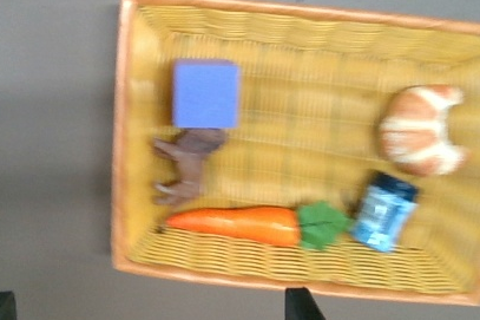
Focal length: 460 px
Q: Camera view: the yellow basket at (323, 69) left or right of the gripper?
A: right
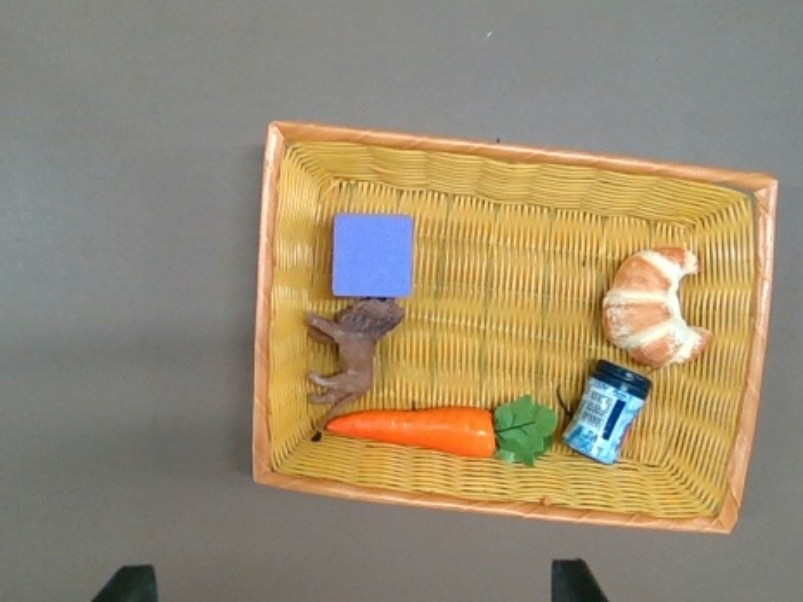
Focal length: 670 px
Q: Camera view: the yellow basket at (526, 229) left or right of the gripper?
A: right
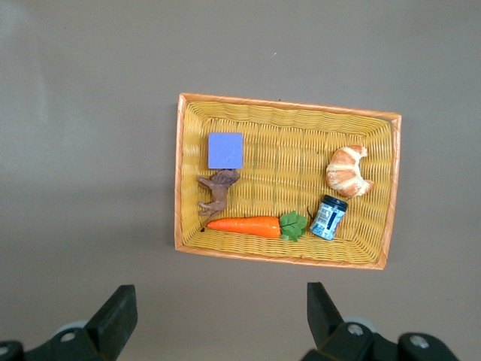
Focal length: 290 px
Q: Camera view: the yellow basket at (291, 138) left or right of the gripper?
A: right
